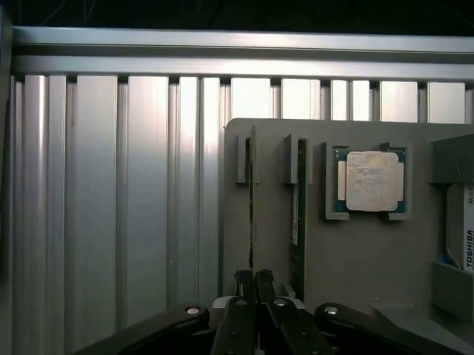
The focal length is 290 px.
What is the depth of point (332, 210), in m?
0.211
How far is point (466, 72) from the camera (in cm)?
23.5
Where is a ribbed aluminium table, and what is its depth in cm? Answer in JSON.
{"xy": [111, 208], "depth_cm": 22.4}
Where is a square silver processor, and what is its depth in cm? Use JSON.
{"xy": [368, 181], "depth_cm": 20.9}
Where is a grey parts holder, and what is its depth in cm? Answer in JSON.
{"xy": [356, 259], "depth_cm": 22.1}
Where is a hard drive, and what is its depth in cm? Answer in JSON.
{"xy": [464, 237], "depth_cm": 20.1}
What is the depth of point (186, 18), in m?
1.035
